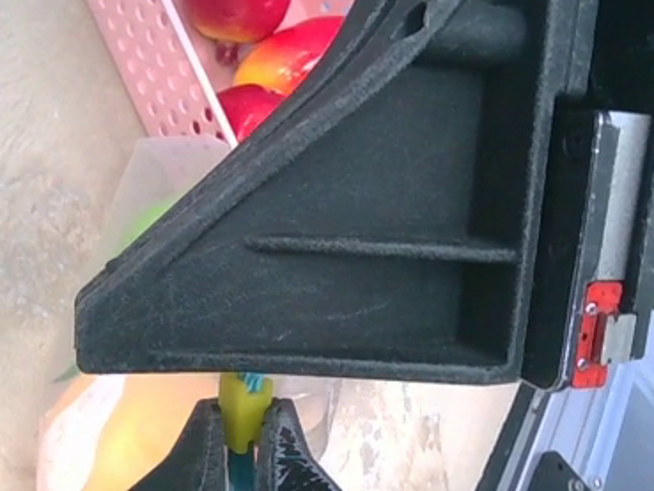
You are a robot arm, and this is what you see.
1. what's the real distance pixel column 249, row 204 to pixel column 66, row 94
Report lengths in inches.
13
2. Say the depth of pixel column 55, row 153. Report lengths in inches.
16
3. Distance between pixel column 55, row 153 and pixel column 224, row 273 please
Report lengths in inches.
12
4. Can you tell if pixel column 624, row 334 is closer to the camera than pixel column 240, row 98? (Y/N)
Y
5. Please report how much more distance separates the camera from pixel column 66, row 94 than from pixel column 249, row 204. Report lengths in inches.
11
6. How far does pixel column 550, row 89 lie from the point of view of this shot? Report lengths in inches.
5
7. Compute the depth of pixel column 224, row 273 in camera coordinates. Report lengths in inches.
5
